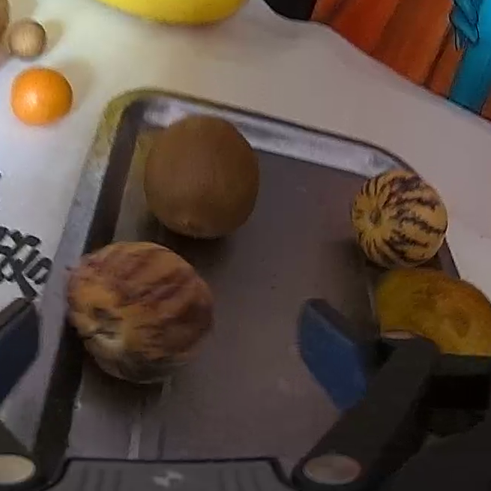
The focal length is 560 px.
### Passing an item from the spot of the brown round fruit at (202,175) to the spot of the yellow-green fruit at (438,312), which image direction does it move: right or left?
right

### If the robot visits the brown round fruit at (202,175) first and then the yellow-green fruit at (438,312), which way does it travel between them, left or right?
right

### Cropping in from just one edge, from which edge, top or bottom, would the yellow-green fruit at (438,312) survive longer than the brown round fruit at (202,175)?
top

